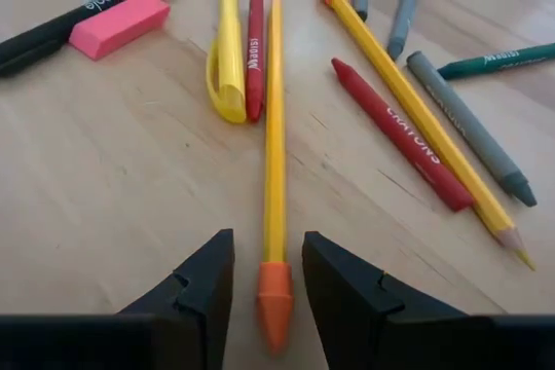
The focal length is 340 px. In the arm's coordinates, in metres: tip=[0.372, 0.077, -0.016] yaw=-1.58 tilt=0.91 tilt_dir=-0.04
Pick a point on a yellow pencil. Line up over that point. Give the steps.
Yellow pencil: pixel (490, 211)
Where the gripper would land: (272, 244)
Offset right in the picture ~ 0.081 m
Offset up in the picture ~ 0.015 m
Picture right, in the arm's axes = (cos(yaw), sin(yaw)) = (cos(-1.58), sin(-1.58)) = (-0.009, -1.000)
Picture up, in the arm's axes = (-sin(yaw), cos(yaw)) = (1.000, -0.009)
Move = offset right * picture right + offset up * picture up = 0.081 * (-0.009, -1.000) + 0.015 * (1.000, -0.009) = (0.014, -0.081) m
Target = tip + move = (0.372, 0.077) + (0.014, -0.081) = (0.386, -0.004) m
Length of the move = sqrt(0.014**2 + (-0.081)**2) = 0.082 m
Lined up before the move (within 0.02 m)? 0.082 >= 0.02, so no
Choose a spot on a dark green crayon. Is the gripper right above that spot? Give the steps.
Dark green crayon: pixel (490, 63)
Where the gripper would land: (272, 244)
Offset right in the picture ~ 0.115 m
Offset up in the picture ~ 0.099 m
Picture right, in the arm's axes = (cos(yaw), sin(yaw)) = (cos(-1.58), sin(-1.58)) = (-0.009, -1.000)
Picture up, in the arm's axes = (-sin(yaw), cos(yaw)) = (1.000, -0.009)
Move = offset right * picture right + offset up * picture up = 0.115 * (-0.009, -1.000) + 0.099 * (1.000, -0.009) = (0.098, -0.116) m
Target = tip + move = (0.372, 0.077) + (0.098, -0.116) = (0.470, -0.039) m
Length of the move = sqrt(0.098**2 + (-0.116)**2) = 0.152 m
Lined up (within 0.02 m)? 0.152 >= 0.02, so no
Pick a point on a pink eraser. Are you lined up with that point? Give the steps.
Pink eraser: pixel (106, 31)
Where the gripper would land: (272, 244)
Offset right in the picture ~ -0.073 m
Offset up in the picture ~ 0.100 m
Picture right, in the arm's axes = (cos(yaw), sin(yaw)) = (cos(-1.58), sin(-1.58)) = (-0.009, -1.000)
Picture up, in the arm's axes = (-sin(yaw), cos(yaw)) = (1.000, -0.009)
Move = offset right * picture right + offset up * picture up = -0.073 * (-0.009, -1.000) + 0.100 * (1.000, -0.009) = (0.101, 0.072) m
Target = tip + move = (0.372, 0.077) + (0.101, 0.072) = (0.473, 0.149) m
Length of the move = sqrt(0.101**2 + 0.072**2) = 0.124 m
Lined up (within 0.02 m)? 0.124 >= 0.02, so no
